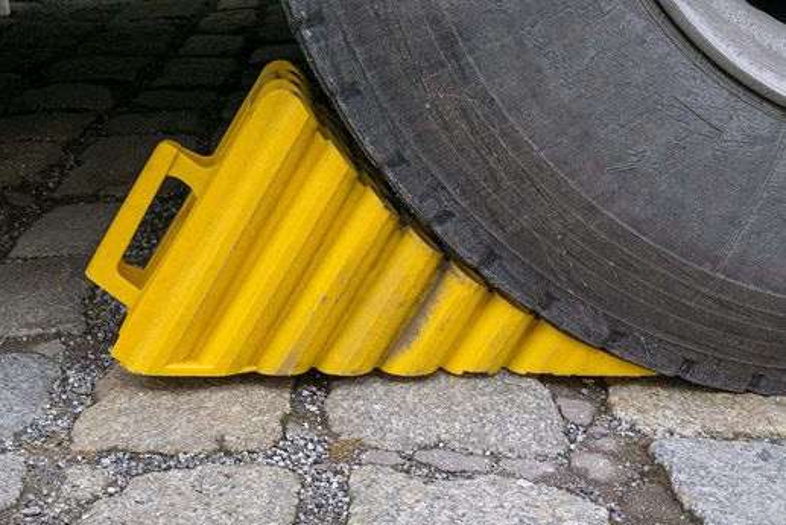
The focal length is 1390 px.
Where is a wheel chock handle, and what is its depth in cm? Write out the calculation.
Pixel: (134, 215)
Edges: (102, 288), (183, 148)
Size in the image = sqrt((183 - 102)^2 + (288 - 148)^2) = 162 px
True size ≈ 12.8 cm
Depth = focal length * true size / size in the image = 1390 * 12.8 / 162 = 109.8 cm
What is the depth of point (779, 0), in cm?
132.7
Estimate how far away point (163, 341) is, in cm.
109.3
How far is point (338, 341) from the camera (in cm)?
111.0
